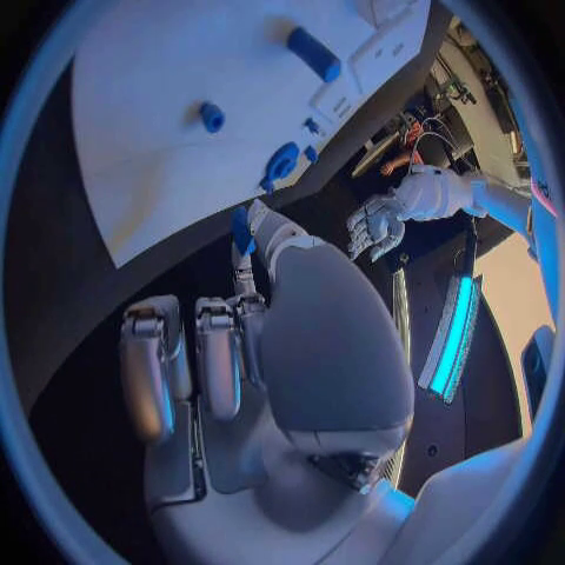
> How far does the spot at pixel column 157, row 261 sit from the spot at pixel column 193, row 134?
(A) 11.4 cm (B) 5.3 cm (C) 16.8 cm (D) 7.8 cm
C
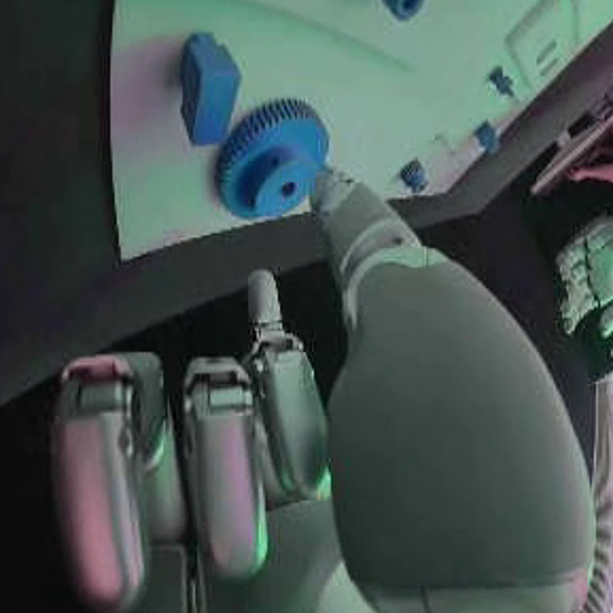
> How far does the blue block at column 208, row 81 sit from the gear at column 274, row 160?
(A) 5.7 cm (B) 3.8 cm
A
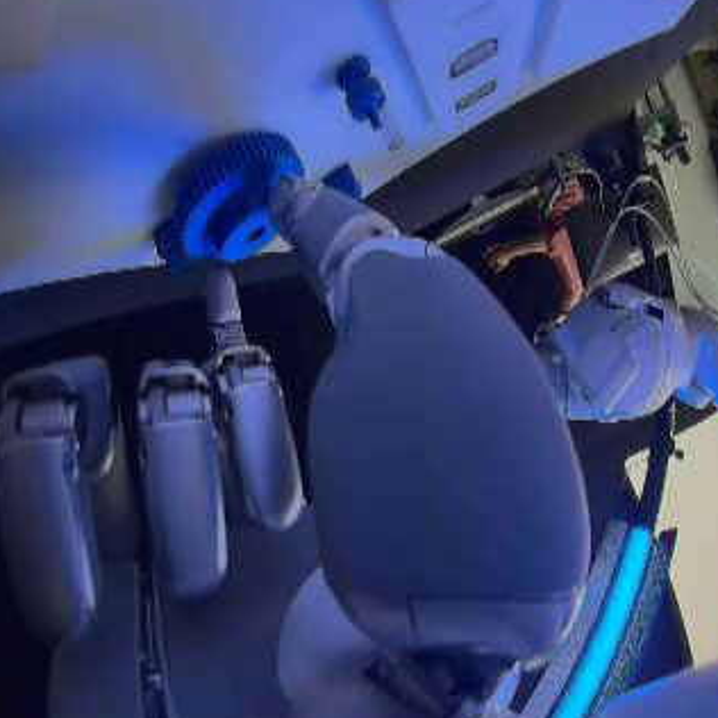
> How far does the spot at pixel column 348, row 57 sit from the blue gear at column 235, row 196?
(A) 3.1 cm (B) 24.8 cm (C) 6.2 cm (D) 12.4 cm
C
